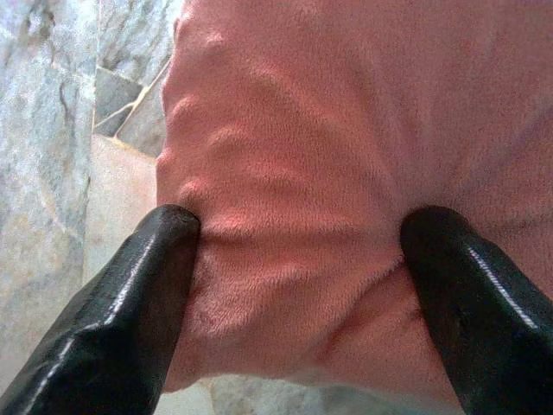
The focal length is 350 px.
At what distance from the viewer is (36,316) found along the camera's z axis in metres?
0.490

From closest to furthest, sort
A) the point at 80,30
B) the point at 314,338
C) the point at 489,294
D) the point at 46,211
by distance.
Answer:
1. the point at 489,294
2. the point at 314,338
3. the point at 46,211
4. the point at 80,30

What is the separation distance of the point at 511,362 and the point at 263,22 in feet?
0.309

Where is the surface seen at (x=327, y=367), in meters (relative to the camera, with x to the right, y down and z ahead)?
(0.012, 0.040, 0.090)

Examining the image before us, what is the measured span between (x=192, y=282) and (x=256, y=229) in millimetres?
21

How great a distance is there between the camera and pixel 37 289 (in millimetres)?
501

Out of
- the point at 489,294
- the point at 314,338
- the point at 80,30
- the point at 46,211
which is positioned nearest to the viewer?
the point at 489,294

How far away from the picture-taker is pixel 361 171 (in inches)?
3.56

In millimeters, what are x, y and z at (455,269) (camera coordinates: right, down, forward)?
(37, 12, 74)

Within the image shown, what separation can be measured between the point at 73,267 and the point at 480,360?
0.548 m

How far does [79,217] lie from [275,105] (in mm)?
520

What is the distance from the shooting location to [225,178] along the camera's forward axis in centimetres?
9.5

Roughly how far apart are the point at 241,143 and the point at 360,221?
0.122 ft

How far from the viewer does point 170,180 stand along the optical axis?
10.7 cm

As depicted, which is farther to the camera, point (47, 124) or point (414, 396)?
point (47, 124)

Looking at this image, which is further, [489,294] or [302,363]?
[302,363]

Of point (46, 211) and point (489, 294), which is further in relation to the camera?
point (46, 211)

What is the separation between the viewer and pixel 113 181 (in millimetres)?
523

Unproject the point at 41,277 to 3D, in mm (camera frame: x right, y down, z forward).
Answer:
(-347, 97, 504)

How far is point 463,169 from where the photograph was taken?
94mm

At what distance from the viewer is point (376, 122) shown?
0.091m

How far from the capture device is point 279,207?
90 millimetres

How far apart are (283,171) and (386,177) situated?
2.7 cm
